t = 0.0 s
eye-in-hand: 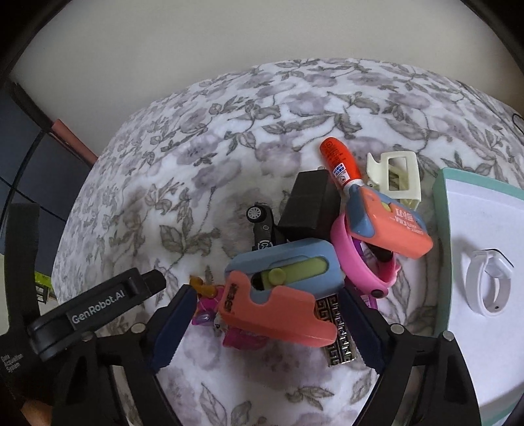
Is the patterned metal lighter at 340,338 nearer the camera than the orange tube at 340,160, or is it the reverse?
the patterned metal lighter
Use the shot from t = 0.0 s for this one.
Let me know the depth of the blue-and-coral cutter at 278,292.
0.107m
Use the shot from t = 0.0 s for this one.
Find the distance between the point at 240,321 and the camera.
0.101m
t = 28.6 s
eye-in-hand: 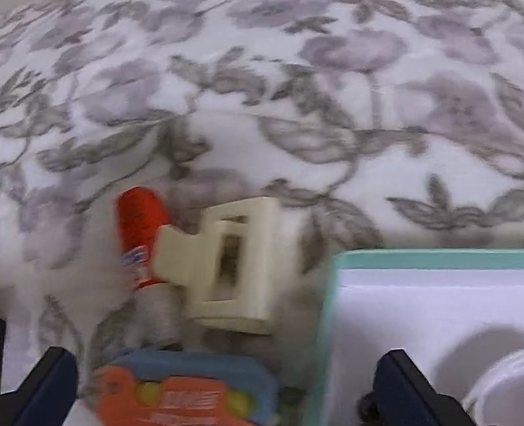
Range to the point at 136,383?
0.144m
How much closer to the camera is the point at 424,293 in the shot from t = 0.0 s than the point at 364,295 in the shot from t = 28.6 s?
0.052m
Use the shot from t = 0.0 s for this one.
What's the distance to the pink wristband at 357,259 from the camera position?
0.109m
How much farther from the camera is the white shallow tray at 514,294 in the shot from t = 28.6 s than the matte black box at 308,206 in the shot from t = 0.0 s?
0.023m
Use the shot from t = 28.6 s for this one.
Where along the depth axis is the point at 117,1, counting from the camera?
0.337m
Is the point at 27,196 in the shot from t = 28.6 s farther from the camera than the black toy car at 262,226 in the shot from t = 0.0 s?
yes
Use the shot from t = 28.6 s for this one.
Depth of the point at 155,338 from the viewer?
0.163m
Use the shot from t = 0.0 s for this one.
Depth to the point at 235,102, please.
0.290m
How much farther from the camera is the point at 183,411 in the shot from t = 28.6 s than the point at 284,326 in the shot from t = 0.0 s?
0.038m
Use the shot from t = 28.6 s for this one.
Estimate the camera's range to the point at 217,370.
0.144m
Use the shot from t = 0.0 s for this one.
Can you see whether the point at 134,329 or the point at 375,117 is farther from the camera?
the point at 375,117
